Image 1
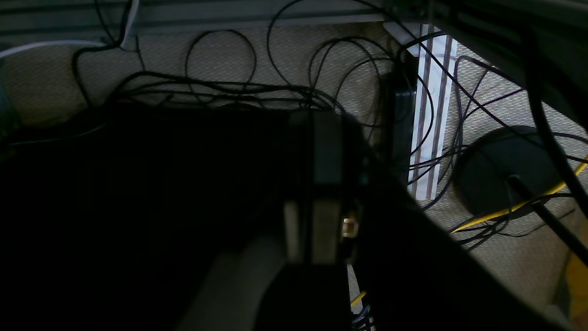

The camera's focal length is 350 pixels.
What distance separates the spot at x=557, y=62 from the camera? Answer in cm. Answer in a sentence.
In this image, the depth of the spot at x=557, y=62 is roughly 21.5 cm.
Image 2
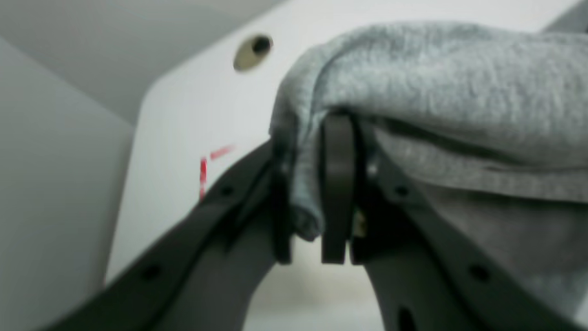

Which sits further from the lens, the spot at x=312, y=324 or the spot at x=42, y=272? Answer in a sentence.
Between the spot at x=42, y=272 and the spot at x=312, y=324, the greater distance from the camera belongs to the spot at x=42, y=272.
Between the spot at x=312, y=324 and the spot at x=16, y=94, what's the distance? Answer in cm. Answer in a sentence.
The distance from the spot at x=312, y=324 to the spot at x=16, y=94 is 60.2 cm.
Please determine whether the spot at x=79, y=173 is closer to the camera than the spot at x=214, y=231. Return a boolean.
false
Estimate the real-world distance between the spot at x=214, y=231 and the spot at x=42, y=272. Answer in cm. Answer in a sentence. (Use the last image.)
distance from the spot at x=214, y=231 to the spot at x=42, y=272 is roughly 60.1 cm
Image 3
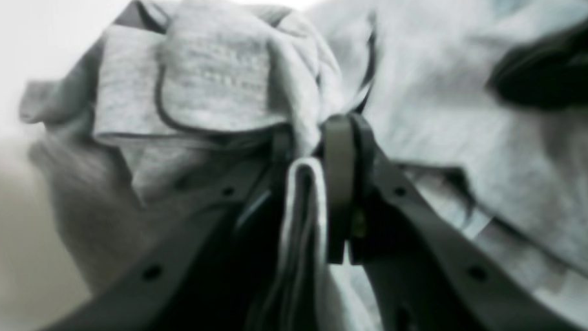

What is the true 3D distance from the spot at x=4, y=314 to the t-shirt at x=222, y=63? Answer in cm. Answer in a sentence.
As the crow flies, the spot at x=4, y=314 to the t-shirt at x=222, y=63 is 16.4 cm.
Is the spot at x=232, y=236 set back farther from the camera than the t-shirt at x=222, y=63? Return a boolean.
false
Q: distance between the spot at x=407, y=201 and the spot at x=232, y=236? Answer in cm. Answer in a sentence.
A straight line from the spot at x=407, y=201 to the spot at x=232, y=236 would be 4.0 cm long.
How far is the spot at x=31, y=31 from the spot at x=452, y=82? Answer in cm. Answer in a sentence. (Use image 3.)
The distance separating the spot at x=31, y=31 and the spot at x=452, y=82 is roughly 24.7 cm.
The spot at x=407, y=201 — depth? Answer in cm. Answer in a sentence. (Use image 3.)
The depth of the spot at x=407, y=201 is 8.0 cm.
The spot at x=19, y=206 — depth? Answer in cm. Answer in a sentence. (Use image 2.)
The distance between the camera and the spot at x=19, y=206 comes out to 54.8 cm.
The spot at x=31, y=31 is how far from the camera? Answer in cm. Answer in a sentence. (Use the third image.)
From the lens, the spot at x=31, y=31 is about 21.2 cm away.
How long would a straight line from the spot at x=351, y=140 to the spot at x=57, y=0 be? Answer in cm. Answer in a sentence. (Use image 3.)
As the crow flies, the spot at x=351, y=140 to the spot at x=57, y=0 is 21.8 cm.
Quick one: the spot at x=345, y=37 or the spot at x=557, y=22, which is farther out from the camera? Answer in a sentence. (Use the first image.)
As for the spot at x=557, y=22 and the spot at x=345, y=37, the farther away is the spot at x=345, y=37.
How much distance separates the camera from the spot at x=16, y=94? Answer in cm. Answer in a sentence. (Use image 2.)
The distance from the camera to the spot at x=16, y=94 is 58.7 cm.
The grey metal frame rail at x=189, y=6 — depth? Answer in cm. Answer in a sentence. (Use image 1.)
The depth at the grey metal frame rail at x=189, y=6 is 55.4 cm.
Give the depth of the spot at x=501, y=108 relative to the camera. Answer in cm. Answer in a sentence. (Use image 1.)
The spot at x=501, y=108 appears at a camera distance of 63.0 cm.
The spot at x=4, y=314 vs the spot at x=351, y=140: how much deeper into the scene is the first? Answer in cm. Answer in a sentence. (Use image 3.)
The spot at x=4, y=314 is more remote from the camera than the spot at x=351, y=140 by 7.7 cm.
